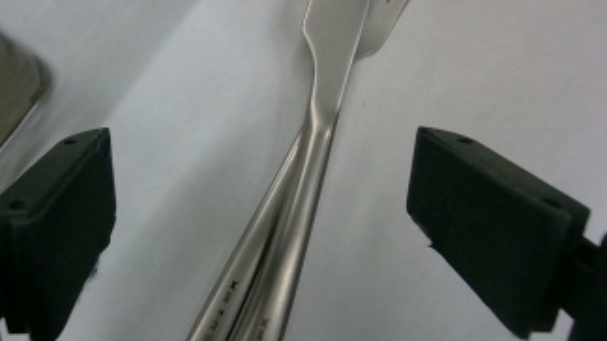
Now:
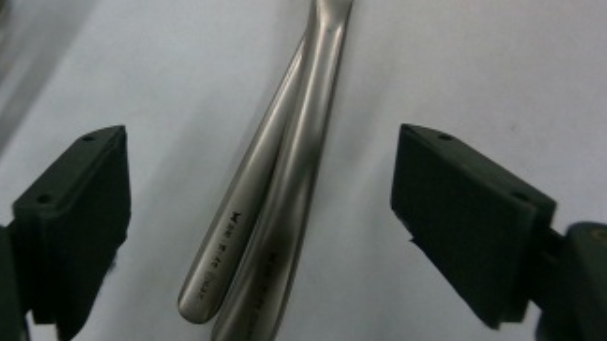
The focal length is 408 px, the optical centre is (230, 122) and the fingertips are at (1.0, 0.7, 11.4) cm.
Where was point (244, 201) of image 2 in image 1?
[242, 269]
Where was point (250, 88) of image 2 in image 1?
[251, 174]
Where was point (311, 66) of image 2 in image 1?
[304, 162]
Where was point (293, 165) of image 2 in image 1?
[290, 228]
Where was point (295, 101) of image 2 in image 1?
[289, 189]
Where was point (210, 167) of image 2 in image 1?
[214, 239]
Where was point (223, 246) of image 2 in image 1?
[222, 311]
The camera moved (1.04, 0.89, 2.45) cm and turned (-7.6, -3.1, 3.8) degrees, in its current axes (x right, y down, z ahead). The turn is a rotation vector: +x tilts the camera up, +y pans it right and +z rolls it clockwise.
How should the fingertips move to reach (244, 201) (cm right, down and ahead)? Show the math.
Match in image 1: (242, 269)
Lens distortion: small
With the camera's turn undone = (242, 269) rotated by (7.6, 3.1, -3.8) degrees = (271, 209)
Disparity in x = 271 - 244 = 27 px
Pixels from centre = 271 - 230 = 41 px
Depth = (focal length · move right - pixels from centre · move ahead) / disparity = (408 · 1.04 - 41 · 2.45) / 27 = (424.32 - 100.45) / 27 = 323.87 / 27 = 12.0 cm
Right of the camera = (x - centre x) · depth / focal length = (244 - 230) · 12.0 / 408 = 0.4 cm
Down from the camera = (y - centre y) · depth / focal length = (201 - 122) · 12.0 / 408 = 2.3 cm
From the fingertips = (right, down, depth) - fingertips = (0.4, 2.3, 12.0) - (1.0, 0.7, 11.4) = (-0.6, 1.6, 0.6) cm
Between the fingers? maybe
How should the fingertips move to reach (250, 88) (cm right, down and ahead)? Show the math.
Match in image 1: (251, 174)
Lens distortion: small
With the camera's turn undone = (251, 174) rotated by (7.6, 3.1, -3.8) degrees = (275, 118)
Disparity in y = 118 - 88 = 30 px
Pixels from centre = 118 - 122 = -4 px
Depth = (focal length · move down - pixels from centre · move ahead) / disparity = (408 · 0.89 - (-4) · 2.45) / 30 = (363.12 - (-9.8)) / 30 = 372.92 / 30 = 12.4 cm
Right of the camera = (x - centre x) · depth / focal length = (250 - 230) · 12.4 / 408 = 0.6 cm
Down from the camera = (y - centre y) · depth / focal length = (88 - 122) · 12.4 / 408 = -1.0 cm
From the fingertips = (right, down, depth) - fingertips = (0.6, -1.0, 12.4) - (1.0, 0.7, 11.4) = (-0.4, -1.7, 1.0) cm
Between the fingers? no
